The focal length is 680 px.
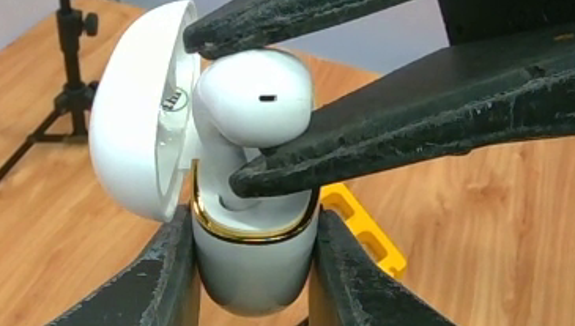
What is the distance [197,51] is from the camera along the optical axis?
0.107 metres

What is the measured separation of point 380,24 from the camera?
86.6 centimetres

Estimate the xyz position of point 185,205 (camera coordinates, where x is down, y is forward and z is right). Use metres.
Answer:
(0.008, 0.129, -0.019)

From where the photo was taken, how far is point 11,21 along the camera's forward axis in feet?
2.683

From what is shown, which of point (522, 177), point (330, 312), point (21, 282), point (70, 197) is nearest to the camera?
point (330, 312)

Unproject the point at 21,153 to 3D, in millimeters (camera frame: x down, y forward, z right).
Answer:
(-9, 654, -260)

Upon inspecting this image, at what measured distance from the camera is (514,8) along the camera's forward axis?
0.431 ft

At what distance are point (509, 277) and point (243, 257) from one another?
1.825ft

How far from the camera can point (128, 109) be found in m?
0.105

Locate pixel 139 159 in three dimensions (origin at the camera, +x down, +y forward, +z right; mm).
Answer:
(-1, 103, -23)

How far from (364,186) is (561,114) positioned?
1.944 ft

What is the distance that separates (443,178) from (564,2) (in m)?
0.604

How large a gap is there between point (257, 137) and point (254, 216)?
0.018 metres

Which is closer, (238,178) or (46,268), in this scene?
(238,178)

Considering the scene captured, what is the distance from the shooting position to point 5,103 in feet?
2.437

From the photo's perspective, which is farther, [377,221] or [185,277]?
[377,221]

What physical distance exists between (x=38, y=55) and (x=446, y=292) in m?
0.547

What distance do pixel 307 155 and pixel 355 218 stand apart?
0.544m

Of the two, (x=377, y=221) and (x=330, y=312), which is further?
(x=377, y=221)

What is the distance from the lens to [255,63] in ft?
0.319

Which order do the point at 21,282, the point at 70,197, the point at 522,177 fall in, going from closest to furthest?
the point at 21,282, the point at 70,197, the point at 522,177

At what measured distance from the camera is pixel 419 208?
0.679 m

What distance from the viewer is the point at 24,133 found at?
2.317 ft
